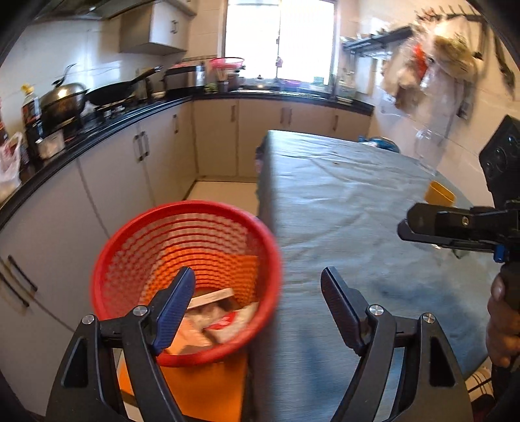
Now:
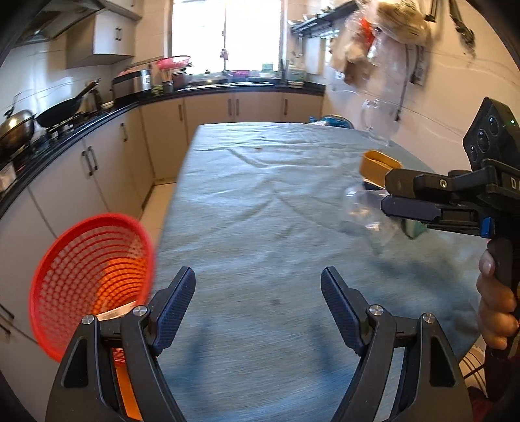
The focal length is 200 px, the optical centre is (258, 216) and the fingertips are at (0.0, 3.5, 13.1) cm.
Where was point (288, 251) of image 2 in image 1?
[384, 255]
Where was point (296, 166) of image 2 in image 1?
[371, 185]
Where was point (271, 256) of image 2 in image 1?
[374, 258]
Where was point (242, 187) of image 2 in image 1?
[335, 197]
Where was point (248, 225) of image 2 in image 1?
[351, 231]
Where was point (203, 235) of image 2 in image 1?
[318, 235]
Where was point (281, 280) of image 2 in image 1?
[384, 277]
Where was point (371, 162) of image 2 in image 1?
[436, 192]
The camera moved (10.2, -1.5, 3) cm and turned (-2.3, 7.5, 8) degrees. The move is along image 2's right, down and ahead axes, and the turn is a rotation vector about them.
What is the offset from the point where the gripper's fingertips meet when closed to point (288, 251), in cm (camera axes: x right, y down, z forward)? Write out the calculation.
Match in image 1: (384, 255)
Lens distortion: too large to triangulate
Depth ≈ 19.9 cm
Right of the camera ≈ 3.1 cm
Down from the camera ≈ 3.6 cm
Offset = (right, down, depth) − fingertips = (3.1, 3.6, 19.9) − (0.0, 3.5, 13.1) = (3.1, 0.1, 6.8) cm
Between the fingers? no
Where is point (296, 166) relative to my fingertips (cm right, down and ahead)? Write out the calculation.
Match in image 1: (371, 185)
Lens distortion: too large to triangulate
Depth ≈ 35.2 cm
Right of the camera ≈ 6.9 cm
Down from the camera ≈ -9.0 cm
Offset = (right, down, depth) − fingertips = (6.9, -9.0, 35.2) − (0.0, 3.5, 13.1) = (6.9, -12.5, 22.1) cm
Between the fingers? no
